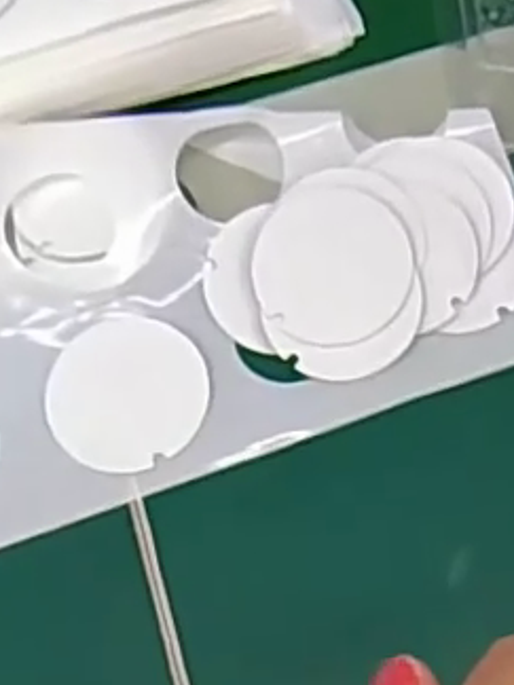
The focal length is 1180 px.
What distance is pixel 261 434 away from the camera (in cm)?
29.5

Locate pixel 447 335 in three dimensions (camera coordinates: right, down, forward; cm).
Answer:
(4.9, -0.2, 29.8)

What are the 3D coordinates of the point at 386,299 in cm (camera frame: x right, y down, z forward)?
(3.3, -1.1, 30.0)

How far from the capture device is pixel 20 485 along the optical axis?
0.296 meters

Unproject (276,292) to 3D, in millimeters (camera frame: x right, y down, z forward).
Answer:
(5, -13, 304)

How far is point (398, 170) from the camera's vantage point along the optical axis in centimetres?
30.9

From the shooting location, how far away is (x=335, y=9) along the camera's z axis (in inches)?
13.88

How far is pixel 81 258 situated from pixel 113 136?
0.034 metres

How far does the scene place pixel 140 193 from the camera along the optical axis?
312mm

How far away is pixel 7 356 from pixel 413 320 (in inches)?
4.09

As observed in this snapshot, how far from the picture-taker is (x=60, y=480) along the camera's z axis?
11.62 inches

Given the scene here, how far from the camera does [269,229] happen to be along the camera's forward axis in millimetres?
309

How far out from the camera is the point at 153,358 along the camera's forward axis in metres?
0.303

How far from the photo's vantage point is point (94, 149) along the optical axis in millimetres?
315

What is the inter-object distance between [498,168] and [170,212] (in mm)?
86

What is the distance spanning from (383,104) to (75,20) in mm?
87
